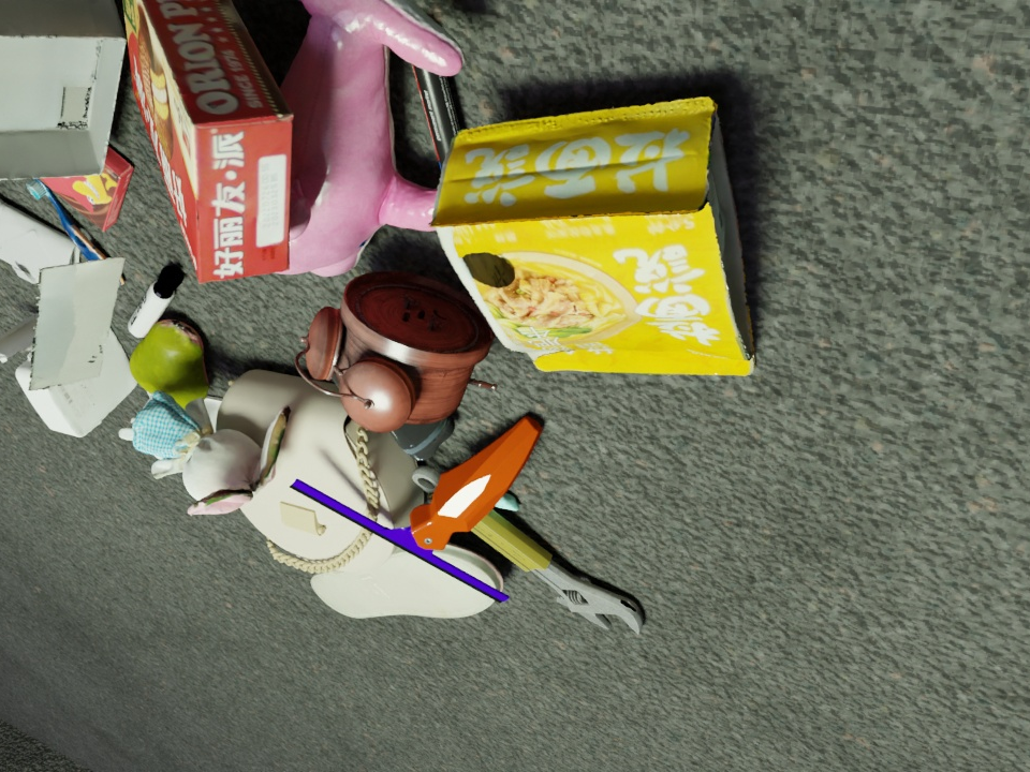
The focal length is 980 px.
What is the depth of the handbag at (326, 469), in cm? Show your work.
Endpoints: (222, 398), (408, 523)
Physical size: about 22.5 cm
Apparent size = sqrt((408 - 222)^2 + (523 - 398)^2) = 224 px
Depth = focal length * physical size / apparent size = 980 * 22.5 / 224 = 98.4 cm
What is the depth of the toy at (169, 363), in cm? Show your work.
Endpoints: (181, 320), (181, 407)
Physical size: about 9.1 cm
Apparent size = 407 - 320 = 87 px
Depth = focal length * physical size / apparent size = 980 * 9.1 / 87 = 102.5 cm
